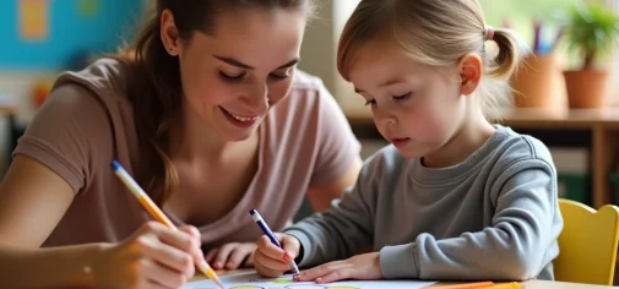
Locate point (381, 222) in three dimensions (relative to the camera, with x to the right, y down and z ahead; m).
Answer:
(0.11, 0.12, 1.59)

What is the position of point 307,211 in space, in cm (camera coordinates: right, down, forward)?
(-1, 22, 339)

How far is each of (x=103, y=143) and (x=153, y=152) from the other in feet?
0.32

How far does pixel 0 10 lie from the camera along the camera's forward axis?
378 centimetres

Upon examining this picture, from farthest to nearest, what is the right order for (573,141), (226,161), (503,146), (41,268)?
1. (573,141)
2. (226,161)
3. (503,146)
4. (41,268)

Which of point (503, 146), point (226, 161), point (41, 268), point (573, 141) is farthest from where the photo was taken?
point (573, 141)

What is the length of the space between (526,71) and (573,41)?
16 centimetres

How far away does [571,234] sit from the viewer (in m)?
1.51

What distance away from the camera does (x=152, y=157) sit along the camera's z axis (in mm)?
1655

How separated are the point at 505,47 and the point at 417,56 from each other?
0.65ft

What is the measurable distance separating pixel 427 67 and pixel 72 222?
64 cm

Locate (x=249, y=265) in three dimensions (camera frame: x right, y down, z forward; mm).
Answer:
(-90, 182, 1529)

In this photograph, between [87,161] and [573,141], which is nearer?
[87,161]

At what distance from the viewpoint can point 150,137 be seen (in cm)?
164

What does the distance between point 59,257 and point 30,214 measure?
0.19 meters

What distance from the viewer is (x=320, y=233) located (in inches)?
61.2

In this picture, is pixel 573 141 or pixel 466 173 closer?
pixel 466 173

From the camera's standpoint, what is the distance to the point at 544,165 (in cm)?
140

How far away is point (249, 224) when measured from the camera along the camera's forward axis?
1.74 m

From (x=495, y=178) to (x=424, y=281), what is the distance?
204mm

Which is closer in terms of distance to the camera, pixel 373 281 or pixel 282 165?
pixel 373 281

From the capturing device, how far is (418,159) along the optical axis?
1.57 metres

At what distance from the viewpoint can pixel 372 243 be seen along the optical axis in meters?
1.65
